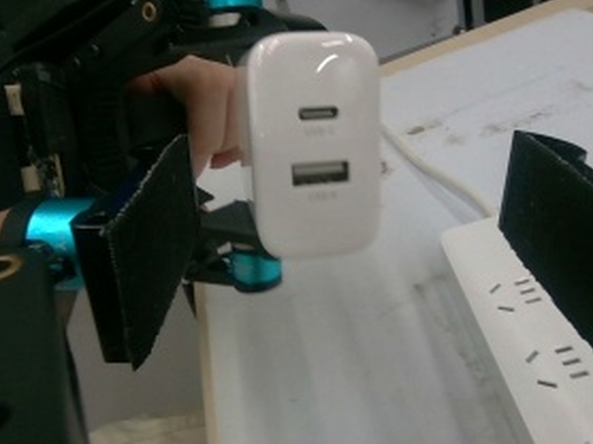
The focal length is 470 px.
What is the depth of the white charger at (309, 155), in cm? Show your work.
True size ≈ 4.8 cm
Edge pixels: (307, 32), (312, 254)
Size in the image = √((312 - 307)² + (254 - 32)²) = 222 px
Depth = focal length × true size / size in the image = 470 × 4.8 / 222 = 10.2 cm
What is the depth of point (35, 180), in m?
0.158
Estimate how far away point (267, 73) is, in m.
0.093
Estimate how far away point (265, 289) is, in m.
0.141
